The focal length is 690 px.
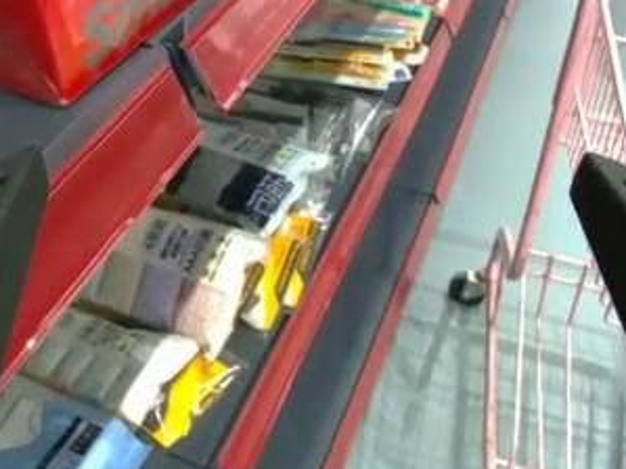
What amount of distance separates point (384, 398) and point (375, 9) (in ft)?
2.165

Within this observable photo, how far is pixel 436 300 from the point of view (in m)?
1.377

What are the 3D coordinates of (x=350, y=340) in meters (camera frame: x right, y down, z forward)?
(0.059, 0.176, 1.163)

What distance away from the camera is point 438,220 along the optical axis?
1.497 meters

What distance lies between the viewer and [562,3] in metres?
2.154

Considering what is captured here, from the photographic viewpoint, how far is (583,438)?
120.7 centimetres

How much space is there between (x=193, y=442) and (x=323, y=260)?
247 mm

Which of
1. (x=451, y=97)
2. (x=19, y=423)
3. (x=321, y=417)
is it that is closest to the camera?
(x=19, y=423)

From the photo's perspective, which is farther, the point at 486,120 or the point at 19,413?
the point at 486,120

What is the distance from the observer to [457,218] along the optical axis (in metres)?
1.515

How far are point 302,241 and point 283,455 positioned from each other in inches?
16.41

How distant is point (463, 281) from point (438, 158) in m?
0.280

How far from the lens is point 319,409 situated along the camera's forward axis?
107.2 centimetres

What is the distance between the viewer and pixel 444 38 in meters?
1.147

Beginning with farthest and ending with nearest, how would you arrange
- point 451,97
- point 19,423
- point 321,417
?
point 451,97, point 321,417, point 19,423

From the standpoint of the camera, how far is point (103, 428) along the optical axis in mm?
585

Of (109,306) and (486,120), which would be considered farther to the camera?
(486,120)

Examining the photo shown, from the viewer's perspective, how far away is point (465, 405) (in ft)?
4.070

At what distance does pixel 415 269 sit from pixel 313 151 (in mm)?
611

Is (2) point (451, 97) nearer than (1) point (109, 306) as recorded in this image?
No

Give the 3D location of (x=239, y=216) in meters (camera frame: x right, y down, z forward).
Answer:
(-0.075, -0.017, 0.698)

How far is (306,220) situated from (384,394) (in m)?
0.592

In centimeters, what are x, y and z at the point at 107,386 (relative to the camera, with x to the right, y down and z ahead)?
(-18.4, 13.6, 61.2)
